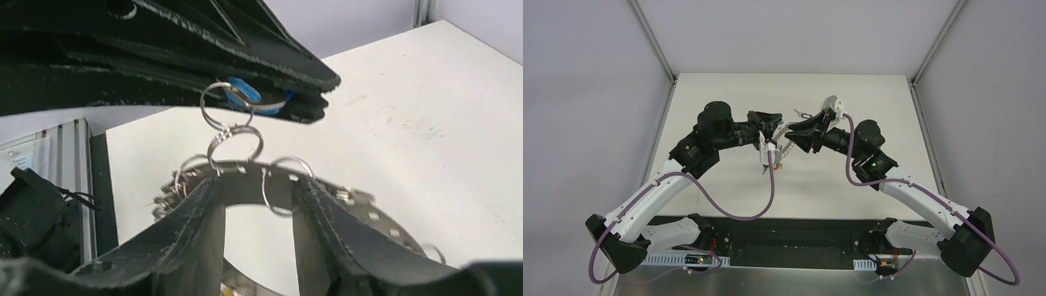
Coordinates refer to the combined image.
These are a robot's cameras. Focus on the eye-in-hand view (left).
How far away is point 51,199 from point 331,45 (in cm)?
60.9

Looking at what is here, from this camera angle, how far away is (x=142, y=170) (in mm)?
645

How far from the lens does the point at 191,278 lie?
82mm

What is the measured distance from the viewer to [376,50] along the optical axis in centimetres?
79.4

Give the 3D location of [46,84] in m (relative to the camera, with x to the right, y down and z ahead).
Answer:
(-0.073, -0.021, 0.138)

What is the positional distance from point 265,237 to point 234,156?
156 mm

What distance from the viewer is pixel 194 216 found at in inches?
4.06

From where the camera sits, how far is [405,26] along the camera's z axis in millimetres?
893

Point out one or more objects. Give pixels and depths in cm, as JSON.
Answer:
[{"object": "tabletop", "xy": [468, 122], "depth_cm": 62.0}]

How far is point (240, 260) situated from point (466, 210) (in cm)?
28.4

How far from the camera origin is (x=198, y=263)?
0.092 meters

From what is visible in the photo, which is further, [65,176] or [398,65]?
[398,65]

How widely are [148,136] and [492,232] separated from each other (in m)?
0.526

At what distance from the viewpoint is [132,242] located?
0.088 meters

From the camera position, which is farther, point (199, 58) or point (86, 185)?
point (86, 185)

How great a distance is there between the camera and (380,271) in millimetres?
69

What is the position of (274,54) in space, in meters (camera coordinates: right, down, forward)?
(0.005, -0.035, 0.154)

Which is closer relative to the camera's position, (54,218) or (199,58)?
(199,58)
